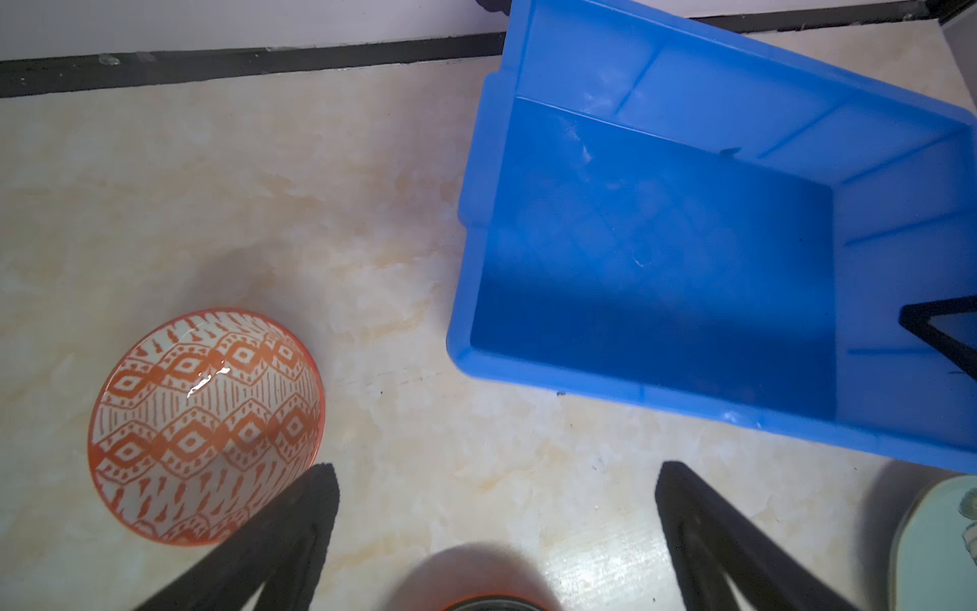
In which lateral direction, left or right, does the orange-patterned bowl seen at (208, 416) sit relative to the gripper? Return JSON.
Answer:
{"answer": "left"}
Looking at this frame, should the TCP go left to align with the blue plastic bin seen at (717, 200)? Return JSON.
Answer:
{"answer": false}
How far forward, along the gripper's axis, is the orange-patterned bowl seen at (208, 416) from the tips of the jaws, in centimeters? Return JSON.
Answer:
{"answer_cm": 10.7}
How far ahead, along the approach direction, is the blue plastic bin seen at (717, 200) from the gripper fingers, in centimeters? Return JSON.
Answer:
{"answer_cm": 26.0}
